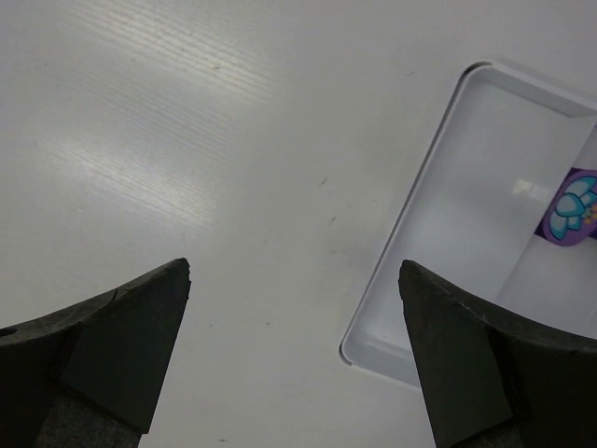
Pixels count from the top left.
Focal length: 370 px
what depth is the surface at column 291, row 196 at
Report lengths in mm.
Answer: Around 330 mm.
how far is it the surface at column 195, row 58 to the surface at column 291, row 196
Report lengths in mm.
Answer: 143 mm
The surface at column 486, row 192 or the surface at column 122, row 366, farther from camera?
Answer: The surface at column 486, row 192 lies farther out.
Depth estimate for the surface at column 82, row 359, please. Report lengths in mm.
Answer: Its depth is about 80 mm.
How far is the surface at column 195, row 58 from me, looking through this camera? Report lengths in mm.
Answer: It's roughly 308 mm from the lens.
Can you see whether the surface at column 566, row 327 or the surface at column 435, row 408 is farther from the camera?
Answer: The farther one is the surface at column 566, row 327.
